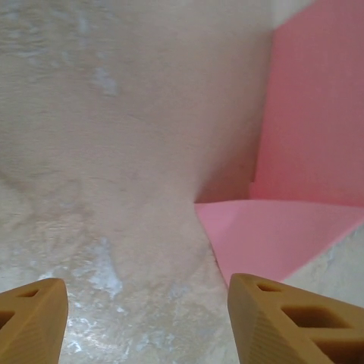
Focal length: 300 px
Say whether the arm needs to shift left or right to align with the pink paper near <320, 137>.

That's right.

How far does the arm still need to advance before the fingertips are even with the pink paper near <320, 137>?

Still 76 millimetres.

